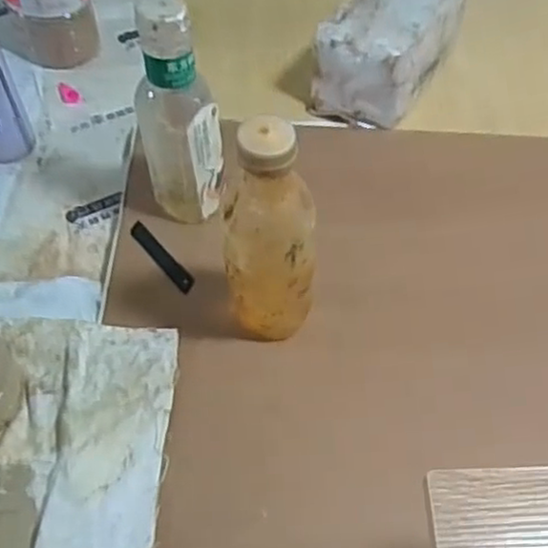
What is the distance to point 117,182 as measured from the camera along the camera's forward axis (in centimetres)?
76.8

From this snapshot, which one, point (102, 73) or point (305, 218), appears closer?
point (305, 218)

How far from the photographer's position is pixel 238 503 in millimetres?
498

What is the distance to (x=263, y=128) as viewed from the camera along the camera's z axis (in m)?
0.459

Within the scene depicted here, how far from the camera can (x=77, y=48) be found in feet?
2.853

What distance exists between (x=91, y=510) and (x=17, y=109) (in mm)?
437

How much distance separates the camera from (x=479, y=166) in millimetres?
765

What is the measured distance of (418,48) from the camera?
2.442ft

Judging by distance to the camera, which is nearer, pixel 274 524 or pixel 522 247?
pixel 274 524

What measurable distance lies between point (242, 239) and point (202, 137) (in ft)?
0.497

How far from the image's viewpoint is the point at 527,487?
32.2cm

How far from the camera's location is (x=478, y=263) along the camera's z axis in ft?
2.480

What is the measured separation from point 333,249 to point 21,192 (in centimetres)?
32.4

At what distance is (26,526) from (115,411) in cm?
10.8

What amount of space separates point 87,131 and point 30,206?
0.124 meters

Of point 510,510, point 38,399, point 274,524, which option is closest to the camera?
point 510,510

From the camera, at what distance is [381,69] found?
2.392 feet

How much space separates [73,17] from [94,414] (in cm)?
49.9

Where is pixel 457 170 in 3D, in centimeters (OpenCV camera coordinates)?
(20.9, -11.4, 76.6)

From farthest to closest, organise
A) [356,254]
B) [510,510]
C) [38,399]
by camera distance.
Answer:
[356,254] > [38,399] > [510,510]

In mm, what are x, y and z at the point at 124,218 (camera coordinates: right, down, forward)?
(-143, -50, 698)

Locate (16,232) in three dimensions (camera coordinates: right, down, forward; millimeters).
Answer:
(-249, -35, 710)

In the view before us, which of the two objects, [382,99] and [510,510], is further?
[382,99]
